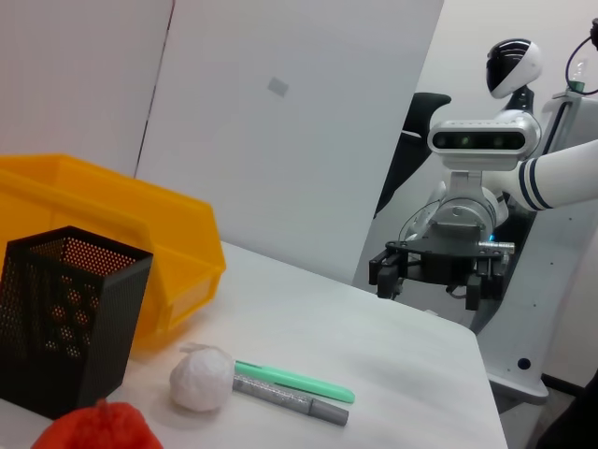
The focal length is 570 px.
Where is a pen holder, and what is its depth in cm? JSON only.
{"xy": [73, 282], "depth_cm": 36.8}
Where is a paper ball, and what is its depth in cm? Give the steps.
Location: (202, 376)
Edges: (170, 379), (233, 379)
Apparent span = 233 - 170 = 63 px
True span ~ 4.7 cm
Depth = focal length * true span / apparent span = 570 * 4.7 / 63 = 42.5 cm
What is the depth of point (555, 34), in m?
2.253
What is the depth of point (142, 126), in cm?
92.7
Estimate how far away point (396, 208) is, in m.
2.504
